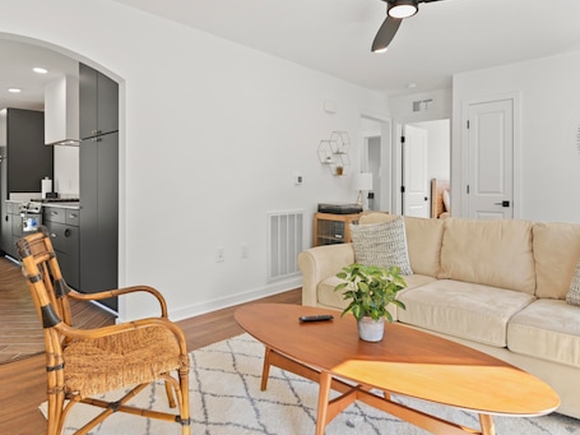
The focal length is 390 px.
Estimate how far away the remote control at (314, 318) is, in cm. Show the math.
Edges: (299, 320), (333, 317)
Real span across the view ≈ 17.4 cm
Apparent span = √((333 − 299)² + (320 − 317)²) = 34 px
Depth = focal length × real span ÷ apparent span = 390 × 17.4 ÷ 34 = 199.6 cm
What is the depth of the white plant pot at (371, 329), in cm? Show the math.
Edges: (357, 328), (385, 328)
Real span across the view ≈ 12.0 cm
Apparent span = 385 − 357 = 28 px
Depth = focal length × real span ÷ apparent span = 390 × 12.0 ÷ 28 = 167.1 cm
